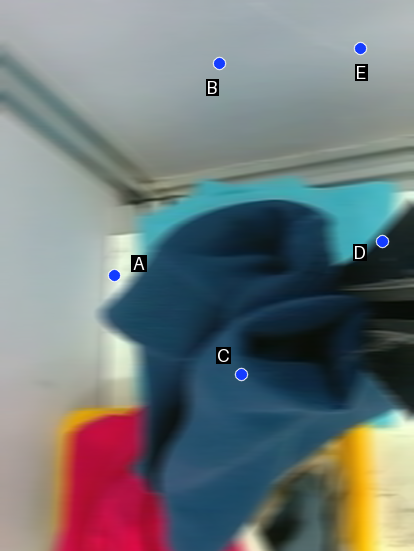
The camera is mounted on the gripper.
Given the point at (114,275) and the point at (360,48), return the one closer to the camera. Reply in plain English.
The point at (360,48) sits closer.

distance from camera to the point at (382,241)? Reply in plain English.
That's 9.5 centimeters.

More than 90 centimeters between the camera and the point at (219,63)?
No.

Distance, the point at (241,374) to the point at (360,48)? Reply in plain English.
Roughly 35.8 centimeters in a straight line.

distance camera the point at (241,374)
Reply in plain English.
It's 10.8 centimeters away.

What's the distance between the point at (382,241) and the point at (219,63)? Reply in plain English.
Around 35.9 centimeters.

